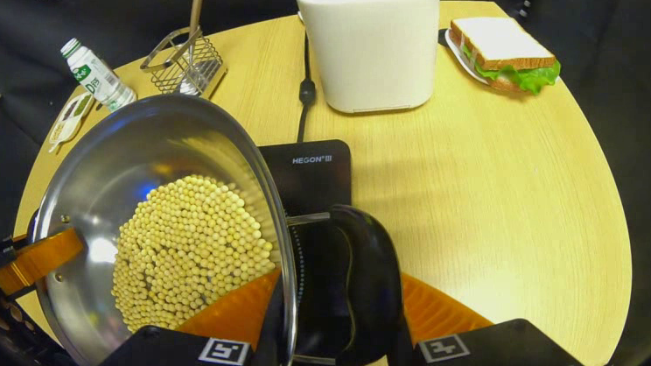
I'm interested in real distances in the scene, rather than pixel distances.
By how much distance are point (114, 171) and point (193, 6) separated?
11.77 inches

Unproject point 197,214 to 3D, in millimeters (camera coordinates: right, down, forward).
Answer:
(-97, 29, 198)

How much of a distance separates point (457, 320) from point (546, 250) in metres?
0.188

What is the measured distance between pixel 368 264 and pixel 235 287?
94 mm

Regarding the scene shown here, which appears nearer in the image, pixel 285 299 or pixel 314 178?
pixel 285 299

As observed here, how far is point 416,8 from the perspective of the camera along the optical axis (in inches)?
6.62

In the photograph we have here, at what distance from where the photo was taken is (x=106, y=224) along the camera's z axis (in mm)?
208

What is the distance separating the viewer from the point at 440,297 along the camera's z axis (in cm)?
10.5

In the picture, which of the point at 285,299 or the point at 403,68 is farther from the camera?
the point at 403,68

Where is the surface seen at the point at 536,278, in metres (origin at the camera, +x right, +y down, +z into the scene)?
(0.186, 0.105, 0.186)

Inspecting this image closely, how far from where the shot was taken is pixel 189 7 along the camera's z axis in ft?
1.659

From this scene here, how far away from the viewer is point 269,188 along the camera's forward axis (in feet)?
0.407

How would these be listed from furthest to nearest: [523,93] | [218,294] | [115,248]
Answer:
[523,93]
[115,248]
[218,294]

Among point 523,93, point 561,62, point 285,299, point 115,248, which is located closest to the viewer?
point 285,299

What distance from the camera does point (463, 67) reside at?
0.302 metres

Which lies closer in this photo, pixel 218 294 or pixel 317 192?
pixel 218 294

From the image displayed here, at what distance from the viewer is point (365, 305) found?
0.352ft

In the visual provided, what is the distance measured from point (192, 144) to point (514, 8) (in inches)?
34.58

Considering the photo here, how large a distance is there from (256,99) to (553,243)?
40.6 cm

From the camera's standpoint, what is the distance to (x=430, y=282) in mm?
214

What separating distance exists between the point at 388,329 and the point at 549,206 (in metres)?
0.227

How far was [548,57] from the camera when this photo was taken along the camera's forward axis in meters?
0.213

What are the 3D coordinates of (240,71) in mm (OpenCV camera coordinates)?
(-140, -201, 407)
